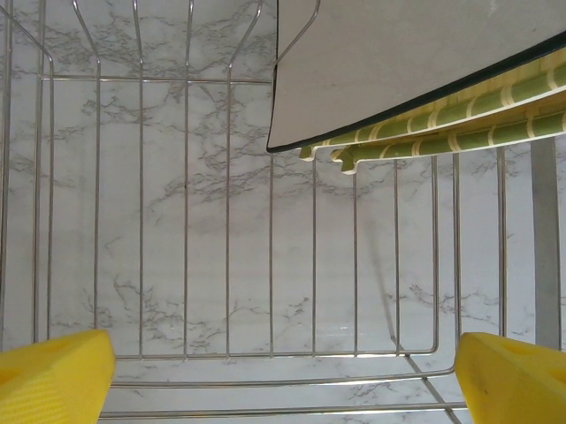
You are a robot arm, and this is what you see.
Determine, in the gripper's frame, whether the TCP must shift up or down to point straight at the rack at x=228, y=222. Down
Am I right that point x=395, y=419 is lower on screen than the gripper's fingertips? Yes
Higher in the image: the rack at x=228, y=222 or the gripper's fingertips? The rack at x=228, y=222
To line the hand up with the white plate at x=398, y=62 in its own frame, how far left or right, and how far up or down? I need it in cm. 4.9cm to the right, then 6.9cm up
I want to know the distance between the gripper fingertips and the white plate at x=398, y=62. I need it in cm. 12.7cm
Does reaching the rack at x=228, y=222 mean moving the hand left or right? Left
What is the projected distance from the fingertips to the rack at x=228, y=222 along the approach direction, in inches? 6.7in
